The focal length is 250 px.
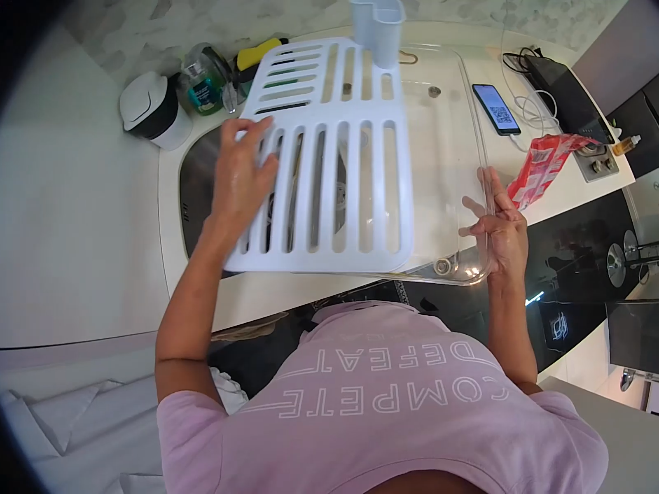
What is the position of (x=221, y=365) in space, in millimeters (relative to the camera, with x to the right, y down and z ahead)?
(-652, 672, 1273)

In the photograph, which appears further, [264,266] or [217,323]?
[217,323]

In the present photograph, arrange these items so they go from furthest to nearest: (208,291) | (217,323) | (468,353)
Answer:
(217,323) > (208,291) > (468,353)

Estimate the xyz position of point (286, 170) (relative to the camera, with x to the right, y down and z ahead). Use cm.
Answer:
(-5.3, -9.1, 29.1)

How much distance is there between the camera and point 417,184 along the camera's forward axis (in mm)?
459

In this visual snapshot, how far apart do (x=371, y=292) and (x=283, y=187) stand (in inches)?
41.46

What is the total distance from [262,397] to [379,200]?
227mm

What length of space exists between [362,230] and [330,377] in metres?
0.15

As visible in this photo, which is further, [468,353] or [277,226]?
[277,226]

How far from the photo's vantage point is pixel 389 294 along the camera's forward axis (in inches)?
49.53

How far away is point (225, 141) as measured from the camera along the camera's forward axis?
0.781 feet

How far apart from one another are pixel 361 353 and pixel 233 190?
201 mm

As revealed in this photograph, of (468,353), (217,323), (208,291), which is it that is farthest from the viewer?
(217,323)

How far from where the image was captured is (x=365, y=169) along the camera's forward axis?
0.27 metres

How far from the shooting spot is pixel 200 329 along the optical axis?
264 millimetres

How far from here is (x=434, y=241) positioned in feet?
1.45

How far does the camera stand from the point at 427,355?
204 mm

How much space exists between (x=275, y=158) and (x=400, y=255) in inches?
7.31

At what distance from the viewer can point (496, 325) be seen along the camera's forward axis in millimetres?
264

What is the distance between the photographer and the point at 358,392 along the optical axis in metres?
0.18

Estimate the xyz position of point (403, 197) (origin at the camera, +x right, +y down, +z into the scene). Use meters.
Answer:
(0.077, -0.052, 0.255)

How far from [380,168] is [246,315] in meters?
0.36

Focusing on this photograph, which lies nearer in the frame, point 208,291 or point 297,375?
point 297,375
